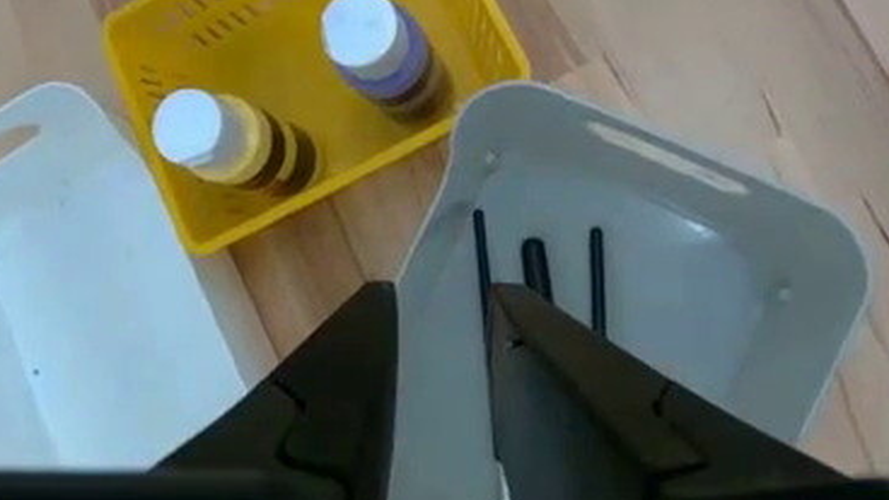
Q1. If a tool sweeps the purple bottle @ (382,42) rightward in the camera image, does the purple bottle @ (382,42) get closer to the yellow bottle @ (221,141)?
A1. No

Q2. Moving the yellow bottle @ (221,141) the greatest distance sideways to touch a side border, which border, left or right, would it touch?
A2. Right

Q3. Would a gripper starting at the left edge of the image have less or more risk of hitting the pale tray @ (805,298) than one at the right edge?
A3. Less

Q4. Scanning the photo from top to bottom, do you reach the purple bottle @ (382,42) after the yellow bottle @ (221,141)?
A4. No

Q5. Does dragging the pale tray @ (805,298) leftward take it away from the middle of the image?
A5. No

